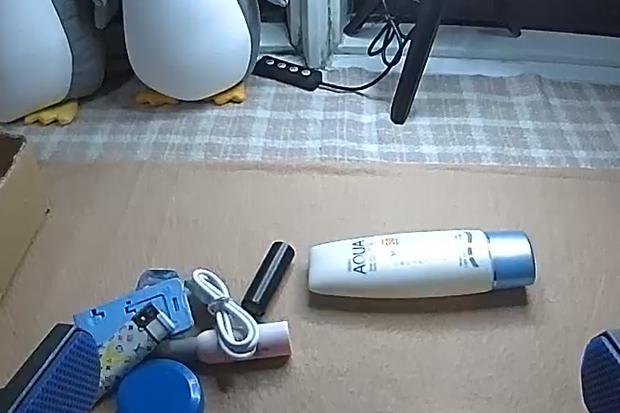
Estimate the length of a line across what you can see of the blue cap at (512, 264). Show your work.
Real size: about 3.7 cm
Endpoints: (508, 230), (515, 288)
Size in the image = sqrt((515 - 508)^2 + (288 - 230)^2) = 58 px
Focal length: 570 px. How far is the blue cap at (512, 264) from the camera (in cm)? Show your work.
Depth = focal length * real size / size in the image = 570 * 3.7 / 58 = 36.4 cm
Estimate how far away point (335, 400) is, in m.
0.30
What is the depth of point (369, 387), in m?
0.31
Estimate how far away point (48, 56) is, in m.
0.47
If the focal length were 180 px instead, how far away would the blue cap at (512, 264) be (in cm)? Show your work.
Depth = focal length * real size / size in the image = 180 * 3.7 / 58 = 11.5 cm
